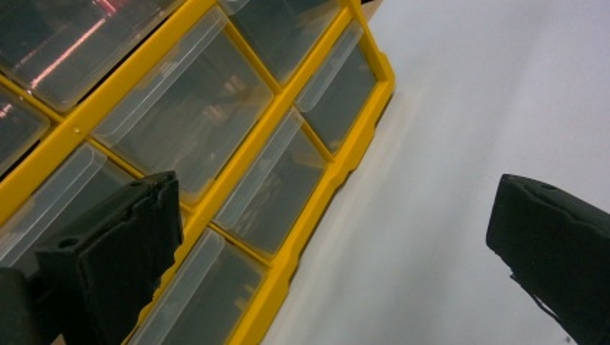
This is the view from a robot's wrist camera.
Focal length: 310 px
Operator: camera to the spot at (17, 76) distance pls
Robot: About 15.4 centimetres.
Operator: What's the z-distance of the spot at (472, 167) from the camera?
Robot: About 26.3 centimetres.
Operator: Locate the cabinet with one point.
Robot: (216, 144)
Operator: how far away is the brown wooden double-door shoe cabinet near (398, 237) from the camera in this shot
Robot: Brown wooden double-door shoe cabinet not found.
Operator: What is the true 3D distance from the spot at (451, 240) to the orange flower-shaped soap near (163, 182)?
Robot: No orange flower-shaped soap visible.
